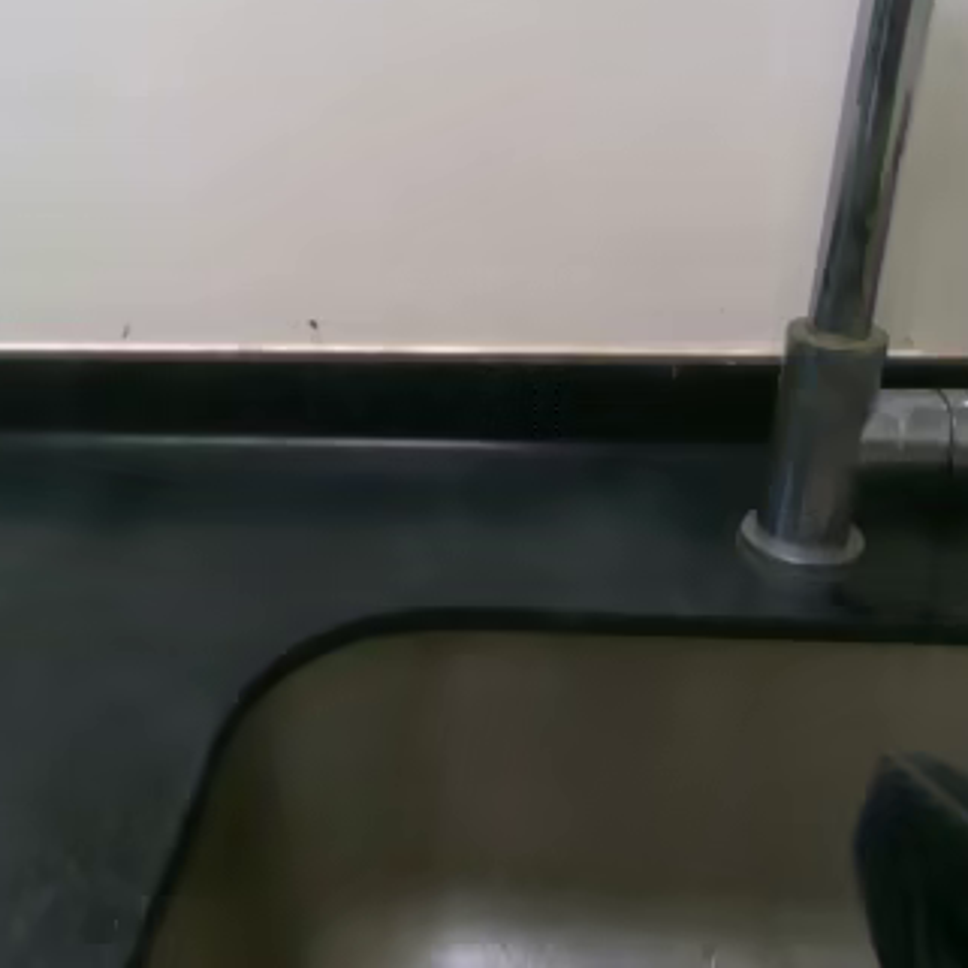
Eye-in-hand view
Input: Is the faucet at (860,242) located on the left relative to the gripper in this image?
A: No
B: Yes
Output: A
Input: The faucet at (860,242) — how far ahead of the fingertips along the approach axis?
A: 568 millimetres
B: 287 millimetres
Output: B
